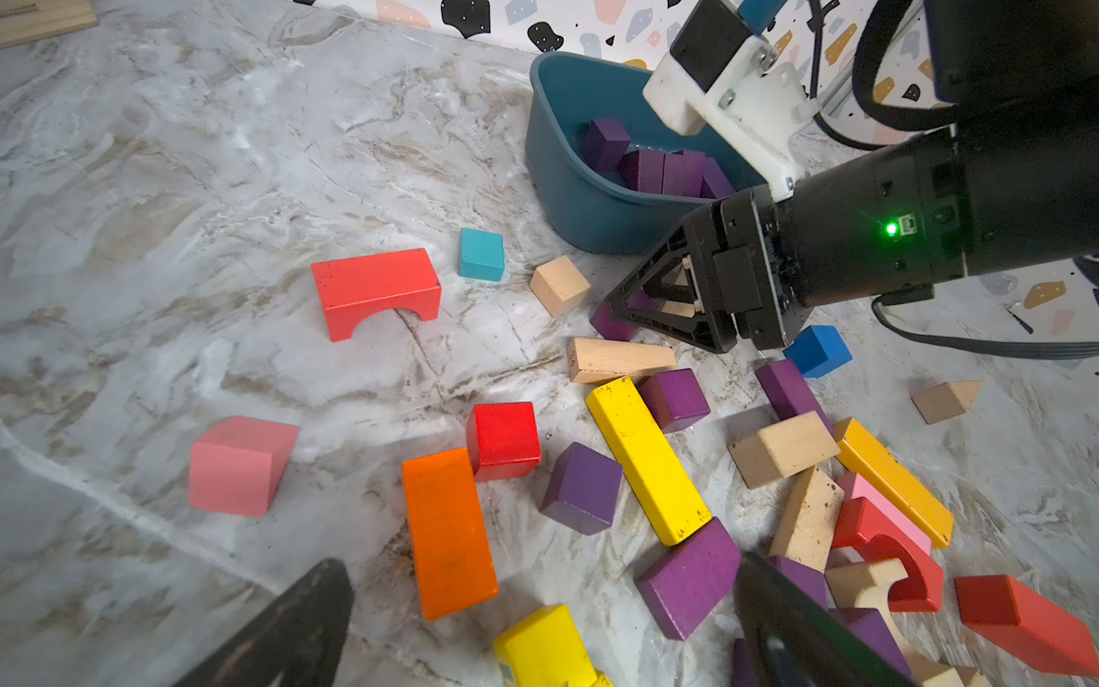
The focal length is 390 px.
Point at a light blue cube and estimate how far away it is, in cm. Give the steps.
Position in the image: (482, 247)
Endpoints: (480, 279), (483, 231)
Apparent size = √((483 - 480)² + (279 - 231)²) = 48 px
Physical size ≈ 3.1 cm
Distance from the camera = focal length · physical size / apparent size = 390 · 3.1 / 48 = 25.2 cm
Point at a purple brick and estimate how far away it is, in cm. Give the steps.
Position in the image: (673, 397)
Endpoints: (651, 412), (698, 385)
Apparent size = √((698 - 651)² + (412 - 385)²) = 54 px
Physical size ≈ 3.3 cm
Distance from the camera = focal length · physical size / apparent size = 390 · 3.3 / 54 = 23.8 cm
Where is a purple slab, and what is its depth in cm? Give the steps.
Position in the image: (684, 585)
Endpoints: (653, 615), (735, 544)
Apparent size = √((735 - 653)² + (615 - 544)²) = 108 px
Physical size ≈ 5.7 cm
Distance from the camera = focal length · physical size / apparent size = 390 · 5.7 / 108 = 20.6 cm
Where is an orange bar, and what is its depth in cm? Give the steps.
Position in the image: (455, 573)
Endpoints: (412, 541), (484, 526)
Apparent size = √((484 - 412)² + (541 - 526)²) = 74 px
Physical size ≈ 2.8 cm
Distance from the camera = focal length · physical size / apparent size = 390 · 2.8 / 74 = 14.8 cm
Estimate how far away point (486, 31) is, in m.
0.453
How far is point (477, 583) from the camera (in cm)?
15.1
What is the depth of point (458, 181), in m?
0.294
